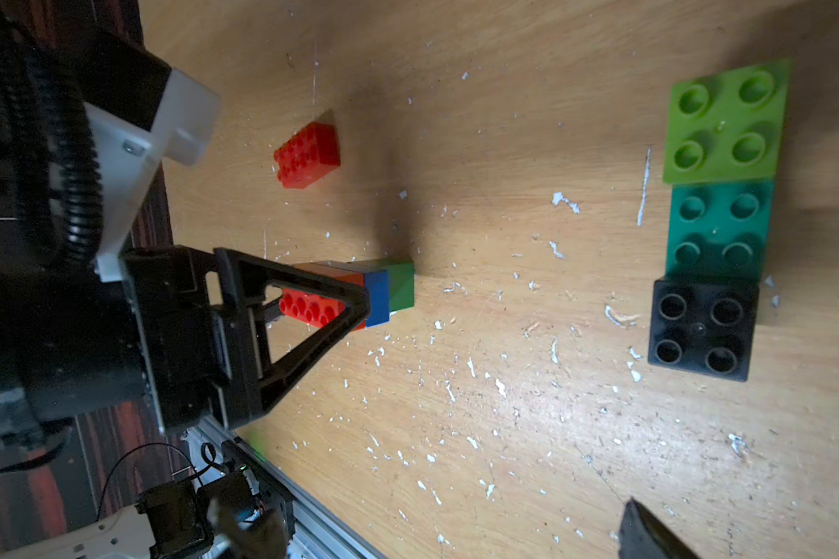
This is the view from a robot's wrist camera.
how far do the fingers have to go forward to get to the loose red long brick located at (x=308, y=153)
26.5 cm
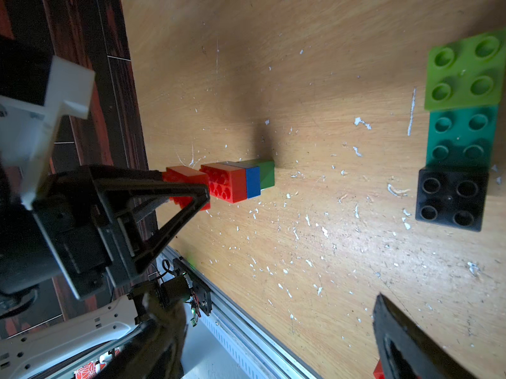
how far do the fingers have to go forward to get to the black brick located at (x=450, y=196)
4.4 cm
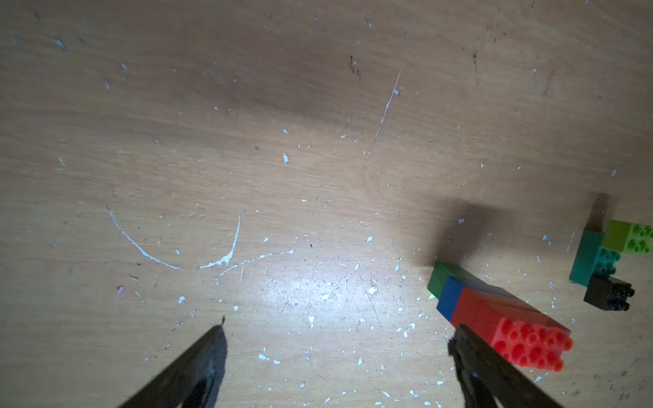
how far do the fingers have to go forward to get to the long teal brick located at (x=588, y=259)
15.4 cm
